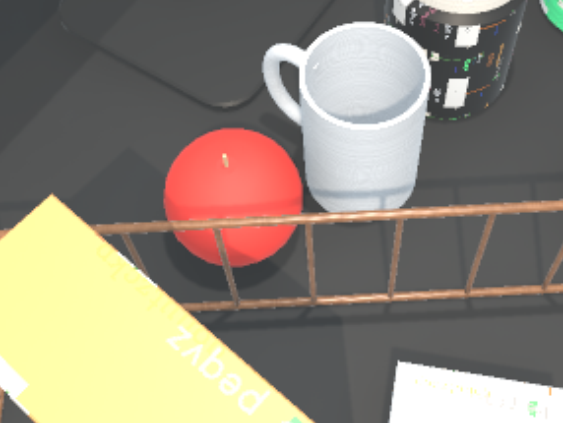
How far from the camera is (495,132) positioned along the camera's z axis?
57.3 centimetres

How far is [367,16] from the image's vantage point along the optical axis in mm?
624

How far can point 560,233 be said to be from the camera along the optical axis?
1.763 ft

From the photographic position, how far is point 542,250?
533 millimetres

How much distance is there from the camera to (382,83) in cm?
52.9

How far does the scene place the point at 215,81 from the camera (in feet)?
1.946

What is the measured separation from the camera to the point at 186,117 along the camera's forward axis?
23.36 inches

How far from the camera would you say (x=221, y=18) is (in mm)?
618

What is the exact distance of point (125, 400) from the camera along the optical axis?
284 millimetres
